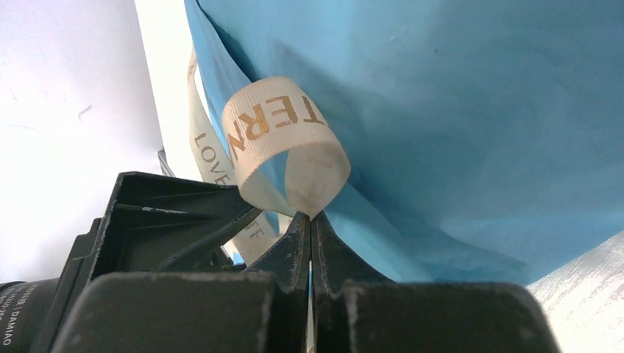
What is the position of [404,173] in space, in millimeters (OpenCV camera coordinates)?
(38, -1, 135)

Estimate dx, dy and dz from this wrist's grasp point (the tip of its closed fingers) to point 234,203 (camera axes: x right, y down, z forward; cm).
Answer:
(-4.3, -0.2, 2.5)

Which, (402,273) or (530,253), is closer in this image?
(530,253)

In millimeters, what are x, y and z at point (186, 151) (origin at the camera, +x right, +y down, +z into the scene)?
(-213, -41, 526)

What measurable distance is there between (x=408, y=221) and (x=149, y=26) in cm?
51.7

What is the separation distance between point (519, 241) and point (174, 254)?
141 mm

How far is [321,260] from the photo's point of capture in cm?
8.5

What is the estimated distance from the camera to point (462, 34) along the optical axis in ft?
0.33

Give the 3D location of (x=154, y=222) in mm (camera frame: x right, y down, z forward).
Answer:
(-81, 23, 159)

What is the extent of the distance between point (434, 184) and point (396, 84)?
4.2 cm

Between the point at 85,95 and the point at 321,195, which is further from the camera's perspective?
the point at 85,95

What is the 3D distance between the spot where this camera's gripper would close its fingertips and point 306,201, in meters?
0.02

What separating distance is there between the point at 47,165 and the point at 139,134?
0.561 feet

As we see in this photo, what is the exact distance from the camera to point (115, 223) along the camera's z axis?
148mm

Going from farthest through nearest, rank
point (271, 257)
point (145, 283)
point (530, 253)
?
point (530, 253)
point (271, 257)
point (145, 283)

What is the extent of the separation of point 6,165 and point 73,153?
97mm

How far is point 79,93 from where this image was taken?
0.57 meters

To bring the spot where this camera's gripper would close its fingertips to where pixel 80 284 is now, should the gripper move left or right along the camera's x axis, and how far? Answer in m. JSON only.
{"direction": "left", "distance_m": 0.088}

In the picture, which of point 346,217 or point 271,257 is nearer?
point 271,257

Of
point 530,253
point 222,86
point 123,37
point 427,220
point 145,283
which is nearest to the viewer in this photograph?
point 145,283

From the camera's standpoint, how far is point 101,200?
0.70 metres

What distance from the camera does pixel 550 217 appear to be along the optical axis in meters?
0.11

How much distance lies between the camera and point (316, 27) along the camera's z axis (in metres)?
0.14

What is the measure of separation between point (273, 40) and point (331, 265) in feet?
0.41

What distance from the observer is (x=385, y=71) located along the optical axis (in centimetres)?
12.3

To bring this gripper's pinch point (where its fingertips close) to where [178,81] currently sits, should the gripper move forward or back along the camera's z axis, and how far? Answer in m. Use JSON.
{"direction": "forward", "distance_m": 0.293}

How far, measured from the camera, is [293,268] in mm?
79
